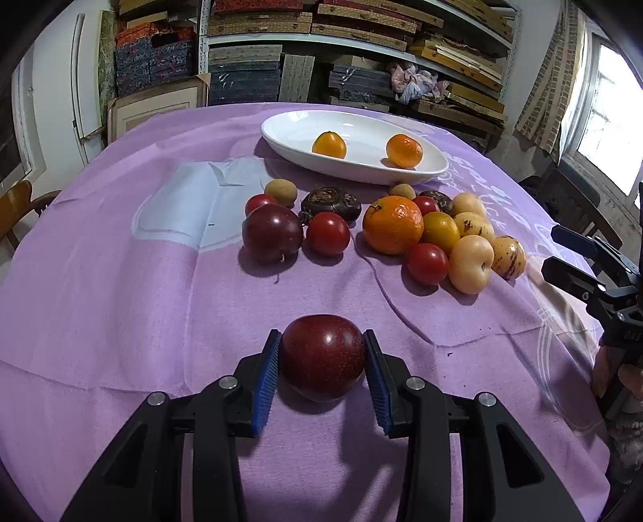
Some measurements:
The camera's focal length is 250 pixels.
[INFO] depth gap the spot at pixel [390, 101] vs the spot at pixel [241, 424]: 109.8 centimetres
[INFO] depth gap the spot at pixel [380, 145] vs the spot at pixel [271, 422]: 25.0 centimetres
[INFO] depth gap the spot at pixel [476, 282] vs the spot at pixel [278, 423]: 5.2 centimetres
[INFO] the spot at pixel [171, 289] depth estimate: 13.3 centimetres
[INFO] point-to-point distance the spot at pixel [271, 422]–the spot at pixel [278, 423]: 0.4 centimetres
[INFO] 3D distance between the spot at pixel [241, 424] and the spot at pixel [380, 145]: 40.2 centimetres
